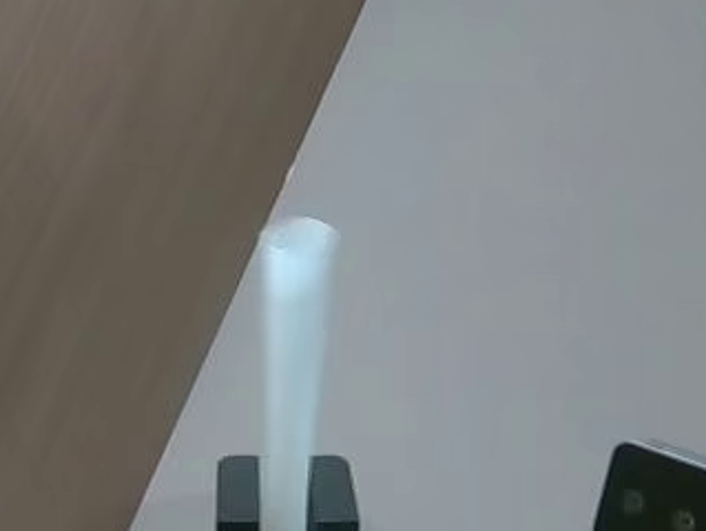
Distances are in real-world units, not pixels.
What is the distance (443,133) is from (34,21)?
0.41 m

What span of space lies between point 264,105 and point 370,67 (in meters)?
0.12

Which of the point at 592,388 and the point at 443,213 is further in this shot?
the point at 443,213

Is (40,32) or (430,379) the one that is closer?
(40,32)

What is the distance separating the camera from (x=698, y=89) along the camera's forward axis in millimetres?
741

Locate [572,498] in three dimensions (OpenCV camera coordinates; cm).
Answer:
(17.1, 18.4, 70.0)

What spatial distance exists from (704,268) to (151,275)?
1.458 feet

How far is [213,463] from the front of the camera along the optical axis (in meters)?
0.84

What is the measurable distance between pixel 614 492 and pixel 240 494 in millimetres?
207

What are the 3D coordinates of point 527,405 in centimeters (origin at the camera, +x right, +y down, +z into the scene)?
(14.2, 11.6, 73.3)

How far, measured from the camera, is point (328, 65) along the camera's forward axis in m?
0.92

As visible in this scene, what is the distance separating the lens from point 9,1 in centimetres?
49.4

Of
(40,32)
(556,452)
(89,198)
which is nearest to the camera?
(40,32)

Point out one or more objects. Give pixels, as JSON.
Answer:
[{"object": "straw", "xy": [293, 339]}]

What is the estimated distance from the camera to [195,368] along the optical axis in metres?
0.88

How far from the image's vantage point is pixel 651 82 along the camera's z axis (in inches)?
29.90

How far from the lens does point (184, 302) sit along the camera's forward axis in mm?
812

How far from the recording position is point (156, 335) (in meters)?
0.78
